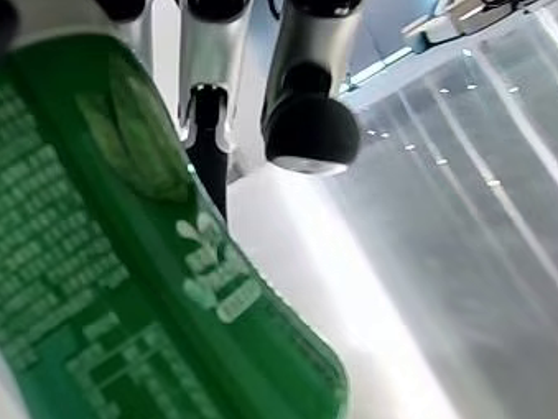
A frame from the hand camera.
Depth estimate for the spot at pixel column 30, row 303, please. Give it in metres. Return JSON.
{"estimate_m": 0.085}
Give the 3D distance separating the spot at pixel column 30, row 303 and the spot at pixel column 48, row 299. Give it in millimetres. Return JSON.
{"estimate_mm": 3}
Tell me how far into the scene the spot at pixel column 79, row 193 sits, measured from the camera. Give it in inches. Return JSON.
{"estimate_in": 3.4}
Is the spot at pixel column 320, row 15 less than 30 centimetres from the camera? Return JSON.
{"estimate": true}
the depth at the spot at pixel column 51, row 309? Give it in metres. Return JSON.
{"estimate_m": 0.086}
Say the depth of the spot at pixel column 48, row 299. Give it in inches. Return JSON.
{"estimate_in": 3.4}
